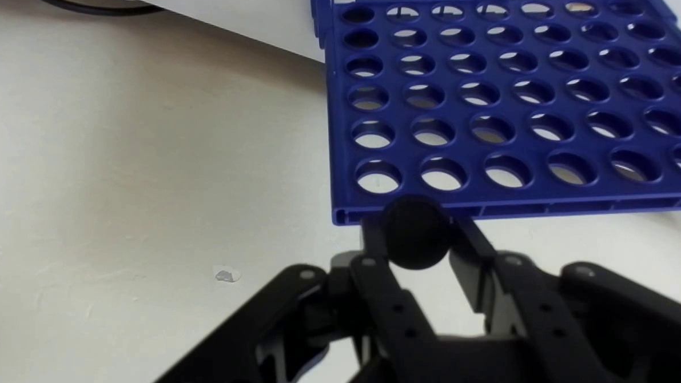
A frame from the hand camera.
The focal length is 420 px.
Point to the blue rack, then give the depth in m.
[514, 109], 0.241m
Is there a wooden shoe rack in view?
No
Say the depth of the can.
Not found
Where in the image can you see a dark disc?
[414, 231]
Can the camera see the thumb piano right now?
No
